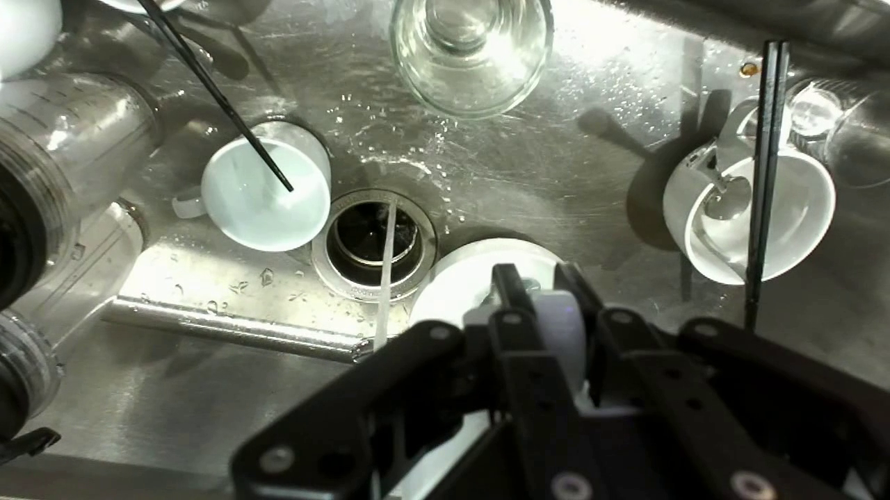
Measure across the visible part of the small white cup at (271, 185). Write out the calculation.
Physical size ≈ 8.5 cm
Edge pixels: (211, 159), (328, 211)
Size in the image = √((328 − 211)² + (211 − 159)²) = 128 px
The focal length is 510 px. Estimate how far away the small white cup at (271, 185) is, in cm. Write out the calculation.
Depth = focal length × physical size / size in the image = 510 × 8.5 / 128 = 33.9 cm
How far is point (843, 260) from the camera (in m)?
0.473
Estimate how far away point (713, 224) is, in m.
0.448
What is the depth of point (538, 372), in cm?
9.6
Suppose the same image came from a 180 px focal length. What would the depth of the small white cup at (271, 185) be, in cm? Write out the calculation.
Depth = focal length × physical size / size in the image = 180 × 8.5 / 128 = 12.0 cm
